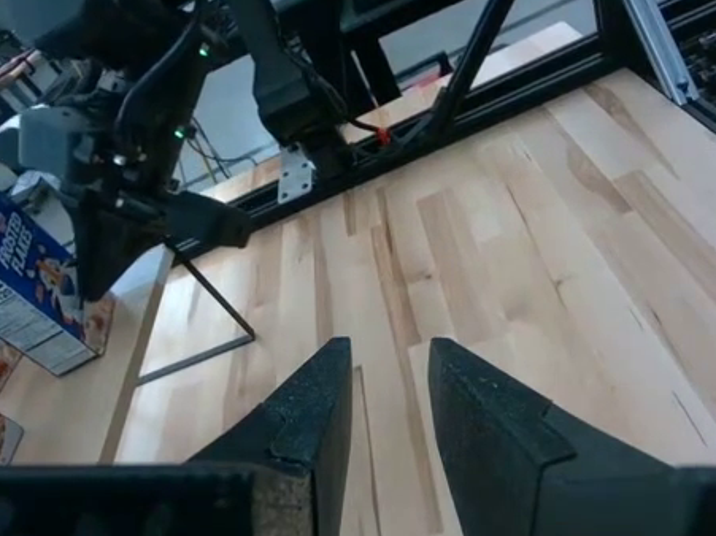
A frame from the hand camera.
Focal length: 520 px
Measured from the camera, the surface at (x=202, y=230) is 32.9cm away.
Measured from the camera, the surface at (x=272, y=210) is 68.2cm away.
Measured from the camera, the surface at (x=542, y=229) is 47.9cm away.
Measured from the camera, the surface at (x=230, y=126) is 305.5cm away.
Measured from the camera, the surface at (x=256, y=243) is 67.7cm away.
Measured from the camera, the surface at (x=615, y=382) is 35.4cm away.
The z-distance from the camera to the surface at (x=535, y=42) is 70.9cm.
